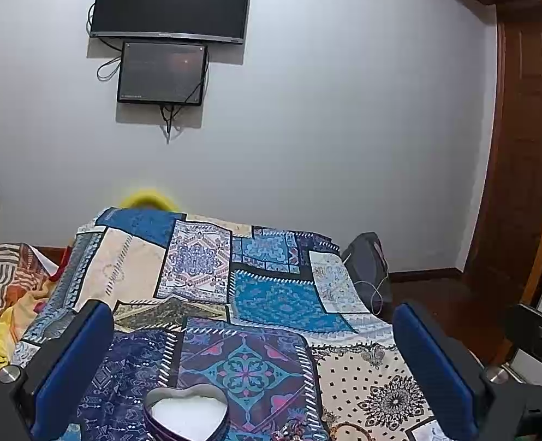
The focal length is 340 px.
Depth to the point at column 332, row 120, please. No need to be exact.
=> 166 centimeters
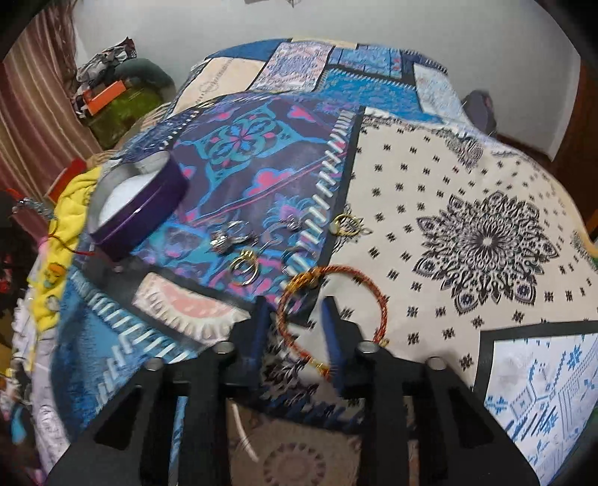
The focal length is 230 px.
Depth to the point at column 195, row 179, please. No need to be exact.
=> 19 centimeters
